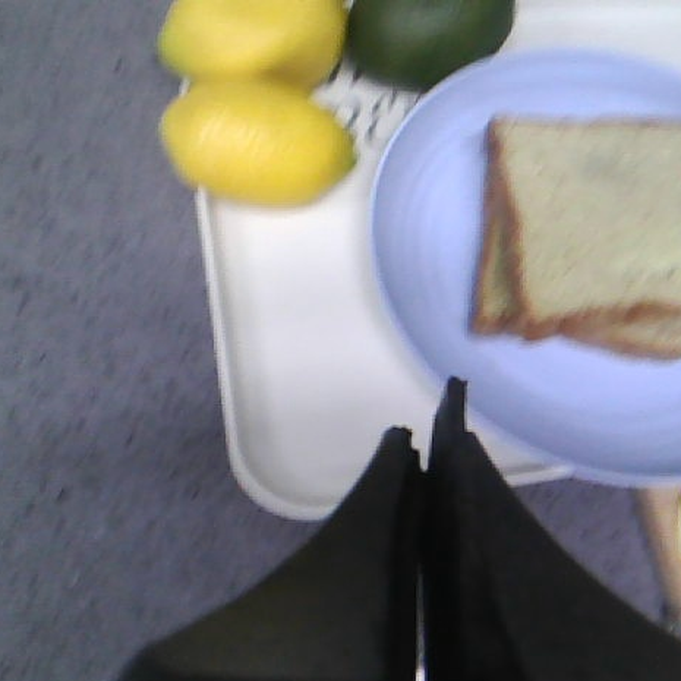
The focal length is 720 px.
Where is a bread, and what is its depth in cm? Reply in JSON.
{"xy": [630, 223], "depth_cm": 29.8}
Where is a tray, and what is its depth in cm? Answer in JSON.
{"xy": [317, 369], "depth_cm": 32.0}
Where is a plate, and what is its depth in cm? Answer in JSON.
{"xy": [630, 421], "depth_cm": 32.0}
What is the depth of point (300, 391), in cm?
31.6
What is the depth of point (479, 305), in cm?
31.6
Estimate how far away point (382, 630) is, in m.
0.063
